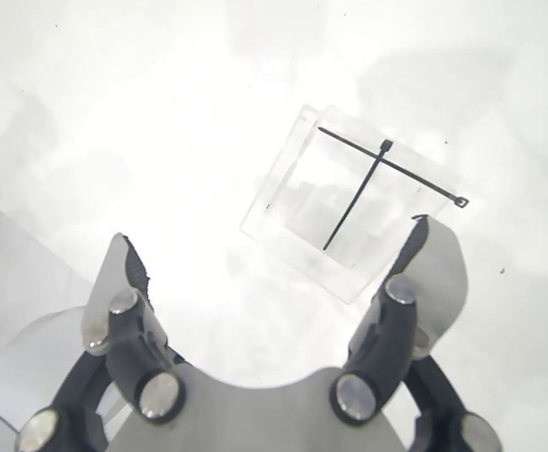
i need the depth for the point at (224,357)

Approx. 0.303 metres

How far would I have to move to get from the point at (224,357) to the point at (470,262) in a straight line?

Approx. 0.268 metres

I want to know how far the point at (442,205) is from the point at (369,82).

Approx. 0.094 metres

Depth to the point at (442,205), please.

Approx. 0.165 metres

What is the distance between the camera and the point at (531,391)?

Approx. 0.182 metres

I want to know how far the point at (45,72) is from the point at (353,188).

Approx. 0.320 metres

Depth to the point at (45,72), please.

Approx. 0.250 metres

